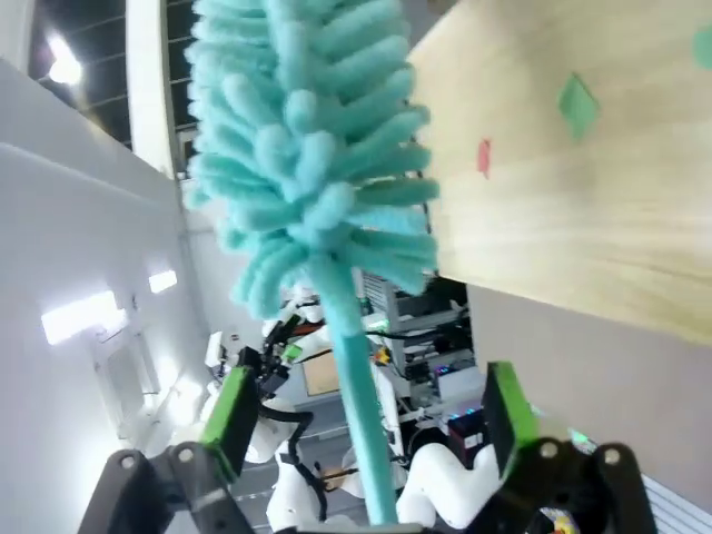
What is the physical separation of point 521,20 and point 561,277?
0.478ft

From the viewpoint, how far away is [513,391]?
0.373 ft

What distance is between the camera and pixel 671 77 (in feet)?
0.34

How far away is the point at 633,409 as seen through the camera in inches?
19.98

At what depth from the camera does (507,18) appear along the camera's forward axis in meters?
0.18

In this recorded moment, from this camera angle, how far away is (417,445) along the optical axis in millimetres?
2478

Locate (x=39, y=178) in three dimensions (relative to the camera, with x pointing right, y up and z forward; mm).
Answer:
(-1606, 484, 1548)

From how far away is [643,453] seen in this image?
18.98 inches

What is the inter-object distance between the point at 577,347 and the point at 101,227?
9.004 ft

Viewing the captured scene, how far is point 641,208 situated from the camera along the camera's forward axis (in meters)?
0.14

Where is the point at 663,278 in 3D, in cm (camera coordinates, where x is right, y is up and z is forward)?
(13.2, -0.2, 13.5)

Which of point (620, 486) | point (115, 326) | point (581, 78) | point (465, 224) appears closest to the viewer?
point (620, 486)

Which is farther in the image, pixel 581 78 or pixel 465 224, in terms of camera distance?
pixel 465 224

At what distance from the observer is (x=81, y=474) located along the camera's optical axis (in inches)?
57.35

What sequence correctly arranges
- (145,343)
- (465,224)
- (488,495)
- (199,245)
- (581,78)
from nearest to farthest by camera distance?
1. (581,78)
2. (465,224)
3. (488,495)
4. (145,343)
5. (199,245)

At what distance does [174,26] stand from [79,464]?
4.53 m

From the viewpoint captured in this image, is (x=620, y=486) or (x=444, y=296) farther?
(x=444, y=296)

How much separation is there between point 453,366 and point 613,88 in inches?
100.88

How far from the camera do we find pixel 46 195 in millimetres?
1612

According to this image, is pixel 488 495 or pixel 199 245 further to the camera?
pixel 199 245

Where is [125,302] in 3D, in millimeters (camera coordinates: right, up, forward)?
(-1665, -207, 2578)

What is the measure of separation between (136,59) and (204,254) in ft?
8.63

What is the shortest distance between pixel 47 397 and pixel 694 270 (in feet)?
6.76
